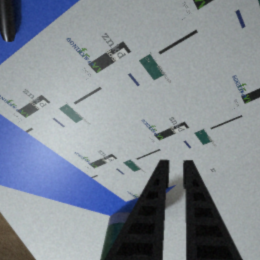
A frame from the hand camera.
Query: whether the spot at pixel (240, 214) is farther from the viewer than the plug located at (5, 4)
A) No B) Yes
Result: B
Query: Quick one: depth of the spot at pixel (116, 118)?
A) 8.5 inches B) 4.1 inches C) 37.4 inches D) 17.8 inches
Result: A
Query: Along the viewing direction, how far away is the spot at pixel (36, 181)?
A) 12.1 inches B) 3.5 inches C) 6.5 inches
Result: A
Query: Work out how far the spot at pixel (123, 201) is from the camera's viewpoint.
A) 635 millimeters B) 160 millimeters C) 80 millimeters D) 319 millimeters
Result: D
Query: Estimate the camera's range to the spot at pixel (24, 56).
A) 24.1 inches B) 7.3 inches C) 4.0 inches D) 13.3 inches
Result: B
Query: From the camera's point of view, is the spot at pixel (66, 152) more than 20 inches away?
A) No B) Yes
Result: A
